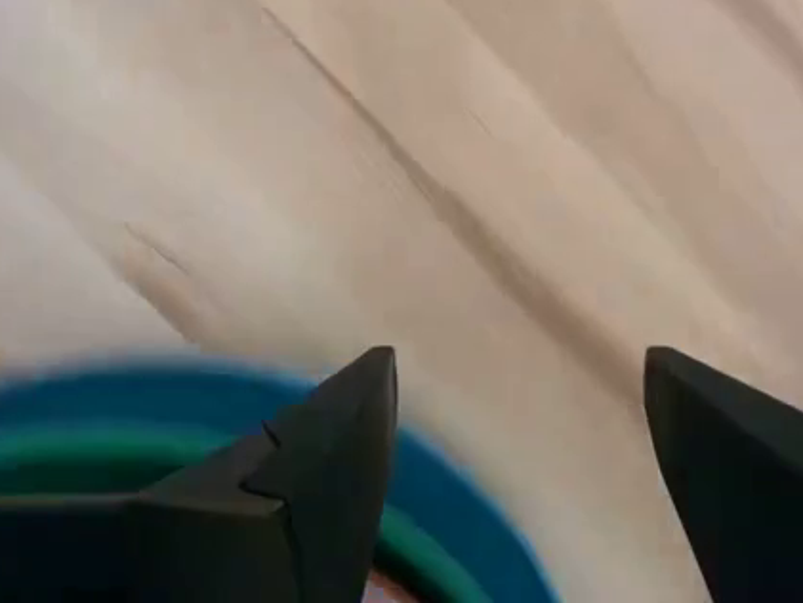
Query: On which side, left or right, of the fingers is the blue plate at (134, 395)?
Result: left
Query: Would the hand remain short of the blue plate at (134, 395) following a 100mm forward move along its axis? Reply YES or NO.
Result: NO
